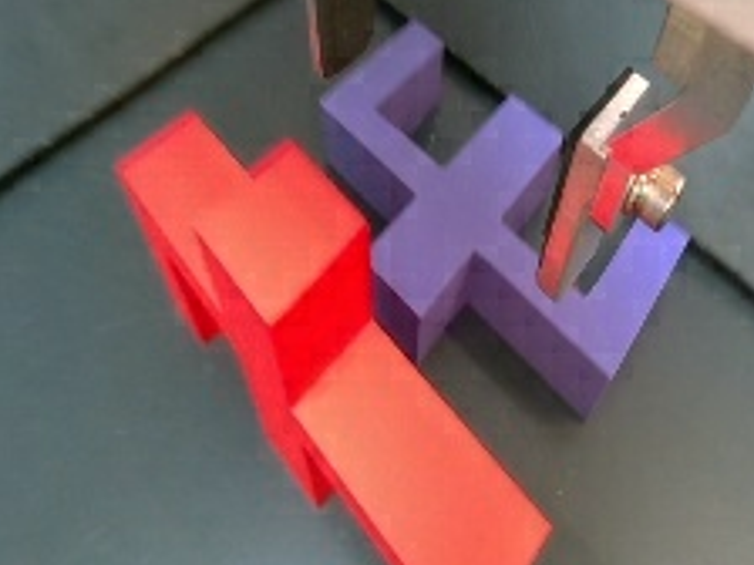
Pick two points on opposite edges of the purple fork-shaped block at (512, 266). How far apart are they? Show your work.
True size: about 15.1 cm
Endpoints: (324, 115), (623, 355)
Size in pixels = sqrt((623 - 324)^2 + (355 - 115)^2) = 383 px
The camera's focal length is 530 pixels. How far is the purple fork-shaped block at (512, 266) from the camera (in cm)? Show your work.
Depth = focal length * true size / size in pixels = 530 * 15.1 / 383 = 20.9 cm
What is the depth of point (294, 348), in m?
0.13
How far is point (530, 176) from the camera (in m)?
0.23
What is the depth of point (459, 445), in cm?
13.7
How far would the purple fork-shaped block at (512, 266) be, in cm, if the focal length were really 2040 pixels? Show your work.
Depth = focal length * true size / size in pixels = 2040 * 15.1 / 383 = 80.4 cm
